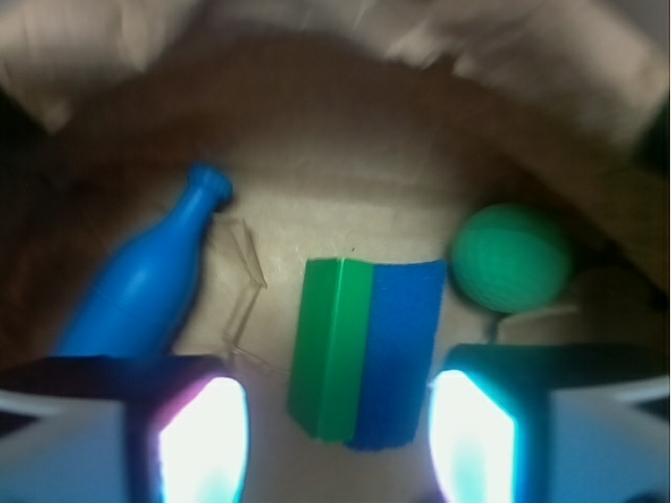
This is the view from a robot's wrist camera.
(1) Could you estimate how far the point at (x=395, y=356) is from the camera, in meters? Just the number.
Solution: 0.124
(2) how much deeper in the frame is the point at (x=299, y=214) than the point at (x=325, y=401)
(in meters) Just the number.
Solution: 0.030
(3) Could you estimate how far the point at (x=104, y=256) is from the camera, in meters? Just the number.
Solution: 0.135
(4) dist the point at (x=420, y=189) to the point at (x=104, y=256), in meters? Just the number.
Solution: 0.132
